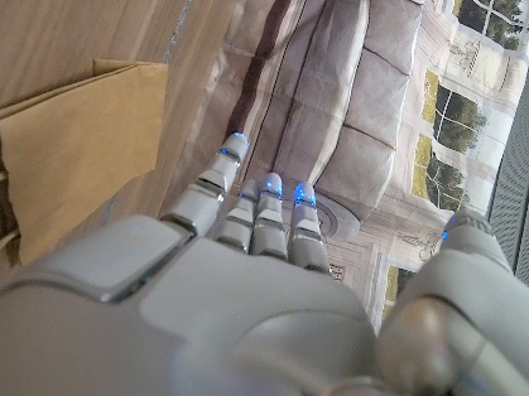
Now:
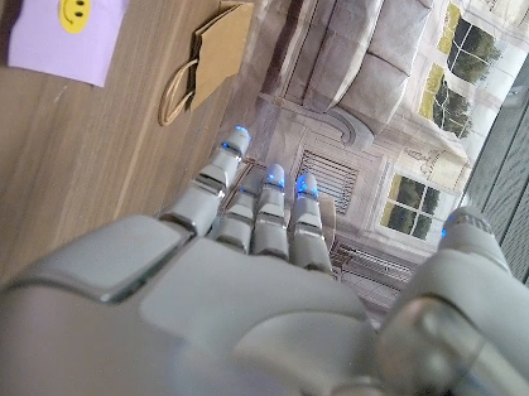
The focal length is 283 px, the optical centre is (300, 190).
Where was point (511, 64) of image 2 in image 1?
[500, 131]
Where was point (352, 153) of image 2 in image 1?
[335, 245]
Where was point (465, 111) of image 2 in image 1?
[459, 184]
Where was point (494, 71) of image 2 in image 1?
[482, 138]
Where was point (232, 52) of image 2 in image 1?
[135, 140]
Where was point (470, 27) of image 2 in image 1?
[450, 93]
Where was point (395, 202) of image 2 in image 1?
[395, 303]
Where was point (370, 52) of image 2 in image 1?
[347, 125]
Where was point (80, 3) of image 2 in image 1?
out of view
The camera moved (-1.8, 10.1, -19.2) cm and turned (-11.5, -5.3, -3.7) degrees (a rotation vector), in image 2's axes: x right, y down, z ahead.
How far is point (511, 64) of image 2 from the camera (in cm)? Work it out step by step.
Match in image 1: (500, 131)
Lens distortion: small, but non-square pixels can throw off triangulation
Depth by eye ≈ 90.3 cm
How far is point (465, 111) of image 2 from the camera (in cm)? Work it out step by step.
Match in image 1: (459, 184)
Lens distortion: small, but non-square pixels can throw off triangulation
Depth by eye ≈ 93.1 cm
